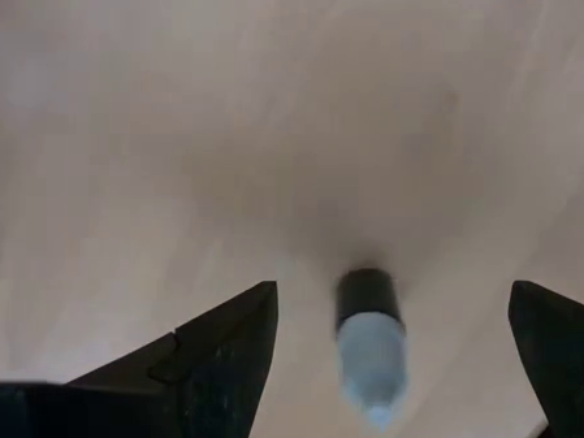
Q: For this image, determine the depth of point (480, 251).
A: 12.2 cm from the camera.
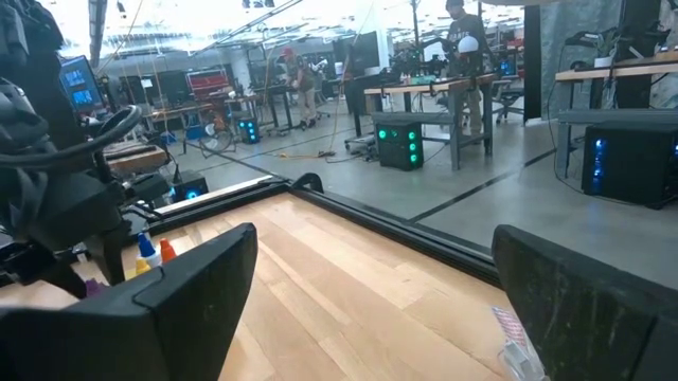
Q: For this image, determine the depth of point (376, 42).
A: 443.2 cm from the camera.
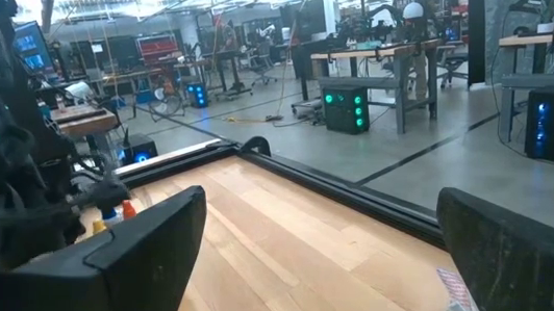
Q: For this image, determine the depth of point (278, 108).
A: 419.6 cm from the camera.
